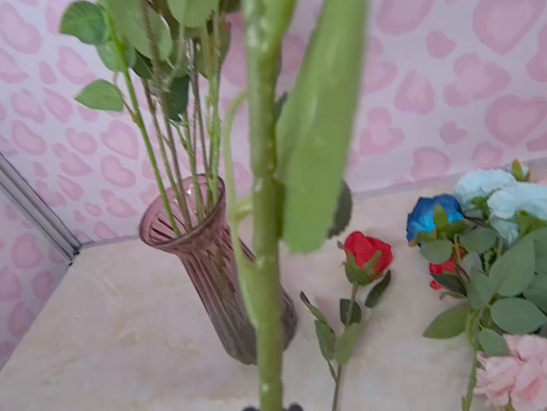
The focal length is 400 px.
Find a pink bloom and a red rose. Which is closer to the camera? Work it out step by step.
Pink bloom: at (529, 383), depth ≈ 31.6 cm
Red rose: at (361, 245), depth ≈ 50.0 cm
Depths: 31.6 < 50.0
Closer: pink bloom
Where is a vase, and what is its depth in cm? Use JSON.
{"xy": [201, 245], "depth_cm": 39.3}
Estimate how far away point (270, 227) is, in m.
0.069
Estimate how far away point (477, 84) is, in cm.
52.6
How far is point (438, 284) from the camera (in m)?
0.437
